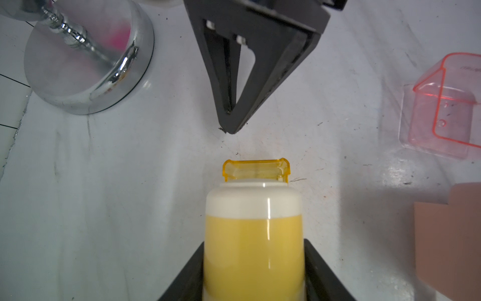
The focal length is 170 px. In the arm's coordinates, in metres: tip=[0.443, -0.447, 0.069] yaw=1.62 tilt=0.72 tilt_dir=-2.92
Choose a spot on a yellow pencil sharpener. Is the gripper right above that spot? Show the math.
Yellow pencil sharpener: at (253, 214)
Going straight down, the gripper lands at: (245, 245)
Error right in the picture: about 0.008 m
Error up in the picture: about 0.020 m
Picture right, in the arm's axes = (cos(yaw), sin(yaw)) = (cos(1.62), sin(1.62)) = (-0.049, 0.999)
Picture up, in the arm's axes = (-sin(yaw), cos(yaw)) = (-0.999, -0.049)
Move = error right * picture right + error up * picture up = 0.008 * (-0.049, 0.999) + 0.020 * (-0.999, -0.049) = (-0.020, 0.007) m
Target = tip + move = (0.443, -0.447) + (-0.020, 0.007) = (0.423, -0.440) m
Length of the move = sqrt((-0.020)^2 + 0.007^2) = 0.021 m
Lined up (within 0.02 m)? 0.021 >= 0.02, so no
